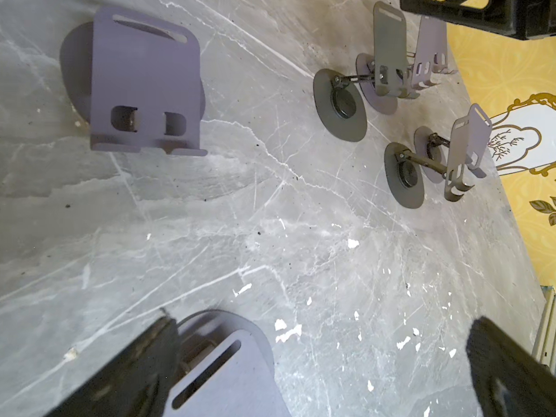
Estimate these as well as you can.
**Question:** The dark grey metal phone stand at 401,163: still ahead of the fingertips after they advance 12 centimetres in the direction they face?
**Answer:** yes

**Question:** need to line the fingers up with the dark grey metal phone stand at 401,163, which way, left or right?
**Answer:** right

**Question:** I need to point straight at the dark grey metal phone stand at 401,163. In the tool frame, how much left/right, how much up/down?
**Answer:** 10.6 centimetres to the right and 8.2 centimetres down

